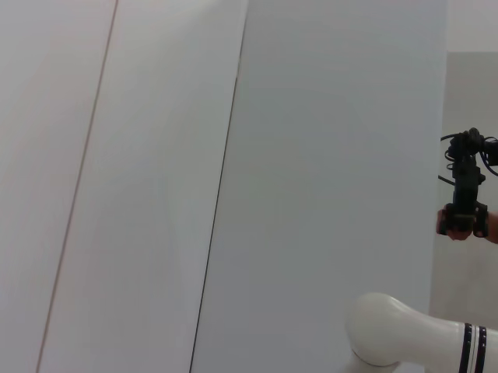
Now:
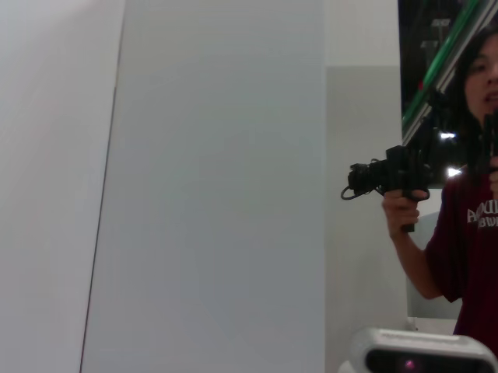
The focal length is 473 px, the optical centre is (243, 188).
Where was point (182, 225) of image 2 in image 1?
[291, 211]
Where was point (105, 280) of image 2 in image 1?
[220, 256]
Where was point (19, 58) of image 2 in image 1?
[160, 58]
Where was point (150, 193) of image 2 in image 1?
[263, 179]
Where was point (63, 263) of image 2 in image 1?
[187, 237]
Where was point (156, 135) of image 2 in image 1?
[270, 125]
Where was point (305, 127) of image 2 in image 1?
[420, 119]
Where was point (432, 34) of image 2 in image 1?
out of view
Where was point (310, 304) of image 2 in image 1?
[415, 296]
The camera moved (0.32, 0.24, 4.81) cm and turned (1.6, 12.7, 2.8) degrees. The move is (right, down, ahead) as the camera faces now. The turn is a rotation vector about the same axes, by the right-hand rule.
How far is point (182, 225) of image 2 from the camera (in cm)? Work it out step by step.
Same point in image 1: (291, 211)
Lens distortion: small
With the camera's turn undone = (291, 211) rotated by (-1.6, -12.7, -2.8) degrees = (187, 225)
Disparity in x = 187 − 182 = 5 px, too small to triangulate
Depth by eye ≈ 80.1 cm
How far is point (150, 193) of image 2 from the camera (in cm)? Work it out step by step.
Same point in image 1: (263, 179)
Lens distortion: small
With the camera's turn undone = (263, 179) rotated by (-1.6, -12.7, -2.8) degrees = (157, 194)
Disparity in x = 157 − 150 = 7 px, too small to triangulate
Depth by eye ≈ 81.5 cm
